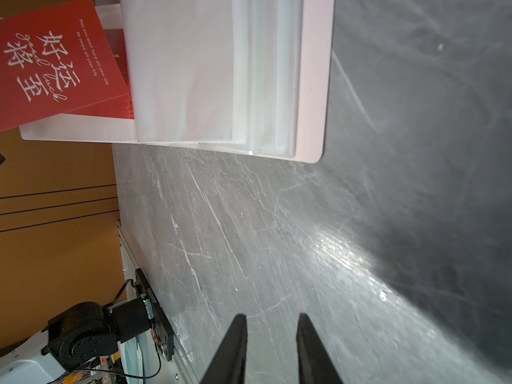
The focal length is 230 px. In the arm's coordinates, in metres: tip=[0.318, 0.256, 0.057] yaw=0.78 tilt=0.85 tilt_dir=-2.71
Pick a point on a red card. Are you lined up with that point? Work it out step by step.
Red card: at (43, 56)
Going straight down, the gripper lands at: (332, 283)
Gap right in the picture ~ -0.286 m
Gap up in the picture ~ 0.153 m
Picture right, in the arm's axes = (cos(yaw), sin(yaw)) = (cos(0.78), sin(0.78)) = (0.711, 0.703)
Picture up, in the arm's axes = (-sin(yaw), cos(yaw)) = (-0.703, 0.711)
Move = gap right * picture right + gap up * picture up = -0.286 * (0.711, 0.703) + 0.153 * (-0.703, 0.711) = (-0.311, -0.092) m
Goal = tip + move = (0.318, 0.256) + (-0.311, -0.092) = (0.007, 0.164) m
Length of the move = sqrt((-0.311)**2 + (-0.092)**2) = 0.324 m
Lined up (within 0.02 m)? 0.324 >= 0.02, so no
